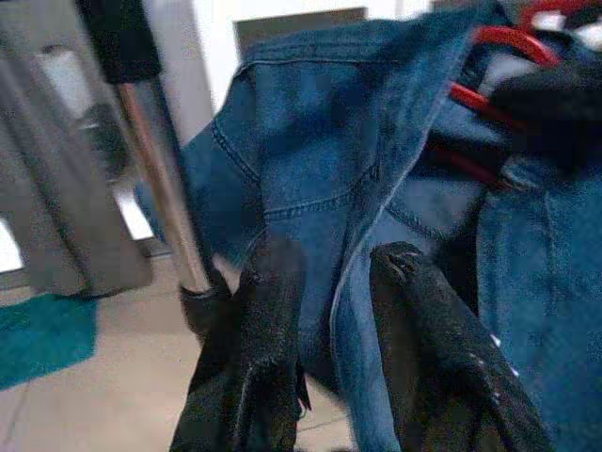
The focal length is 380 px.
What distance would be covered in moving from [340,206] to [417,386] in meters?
0.124

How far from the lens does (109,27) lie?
0.146 metres

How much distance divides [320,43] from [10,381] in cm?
114.5

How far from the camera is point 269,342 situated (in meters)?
0.063

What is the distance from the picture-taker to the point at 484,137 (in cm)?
18.6

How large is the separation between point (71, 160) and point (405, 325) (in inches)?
40.02

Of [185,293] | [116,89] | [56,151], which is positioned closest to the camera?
[116,89]

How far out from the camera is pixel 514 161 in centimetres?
18.1

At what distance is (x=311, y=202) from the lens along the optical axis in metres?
0.192

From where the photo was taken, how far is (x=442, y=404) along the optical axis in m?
0.061

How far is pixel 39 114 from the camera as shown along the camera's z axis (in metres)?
0.837

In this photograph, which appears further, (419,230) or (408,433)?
(419,230)

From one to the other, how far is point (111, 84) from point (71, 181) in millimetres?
889

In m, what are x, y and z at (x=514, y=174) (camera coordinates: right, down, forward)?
(0.099, -0.024, 0.181)

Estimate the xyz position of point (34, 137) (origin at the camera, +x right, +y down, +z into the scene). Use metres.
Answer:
(-0.605, -0.195, 0.851)

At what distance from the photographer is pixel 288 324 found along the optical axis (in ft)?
0.226

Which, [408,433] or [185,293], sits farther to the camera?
[185,293]

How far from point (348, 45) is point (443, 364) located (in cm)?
17.1

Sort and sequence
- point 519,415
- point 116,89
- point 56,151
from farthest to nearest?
point 56,151
point 116,89
point 519,415

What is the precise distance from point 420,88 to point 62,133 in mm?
943

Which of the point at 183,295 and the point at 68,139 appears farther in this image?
the point at 68,139

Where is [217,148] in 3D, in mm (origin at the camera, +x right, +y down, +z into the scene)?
(-55, -48, 240)

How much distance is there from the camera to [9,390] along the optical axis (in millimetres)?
924
